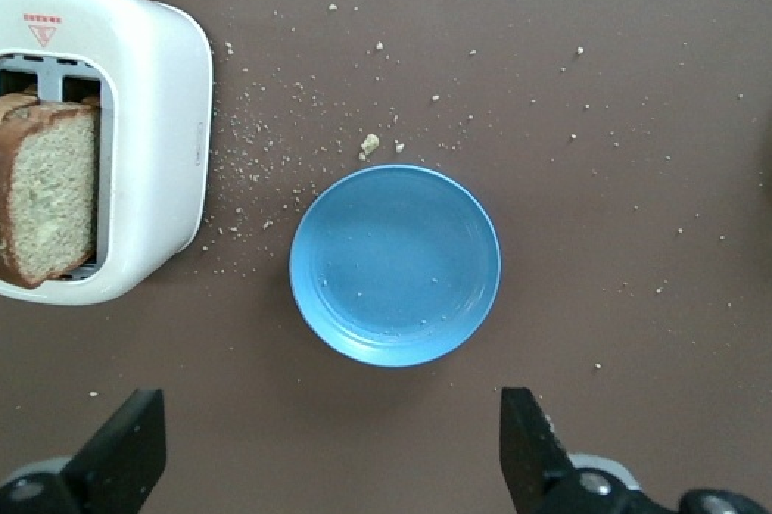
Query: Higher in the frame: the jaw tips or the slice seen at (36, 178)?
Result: the slice seen at (36, 178)
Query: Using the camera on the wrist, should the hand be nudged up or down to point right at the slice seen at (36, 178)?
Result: up
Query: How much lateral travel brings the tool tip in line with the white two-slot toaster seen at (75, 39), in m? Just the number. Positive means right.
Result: -0.178
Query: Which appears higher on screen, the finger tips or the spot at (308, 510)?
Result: the finger tips
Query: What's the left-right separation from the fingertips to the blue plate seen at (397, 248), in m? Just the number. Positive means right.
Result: 0.035
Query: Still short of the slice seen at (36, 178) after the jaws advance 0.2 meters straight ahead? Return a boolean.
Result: false
